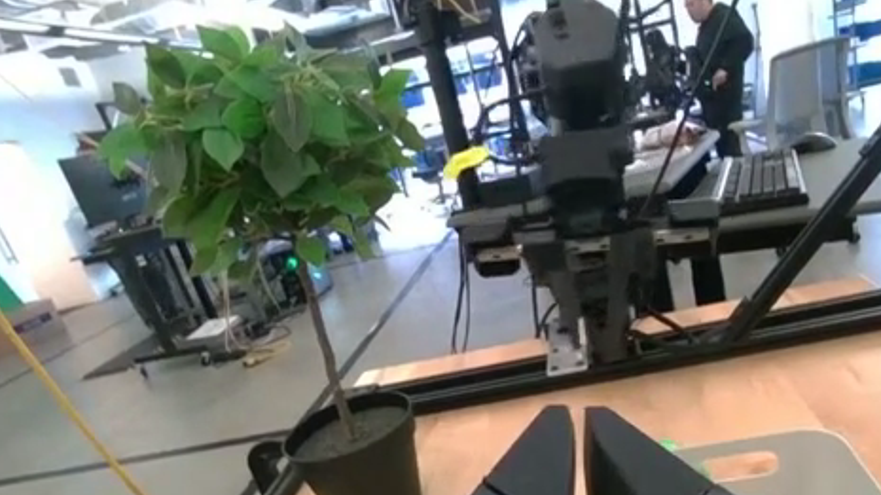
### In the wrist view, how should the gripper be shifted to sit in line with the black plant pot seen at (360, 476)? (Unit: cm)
14.9 centimeters to the left; 23.6 centimeters down.

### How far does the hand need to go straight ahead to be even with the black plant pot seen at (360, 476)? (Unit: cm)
About 34.8 centimeters.

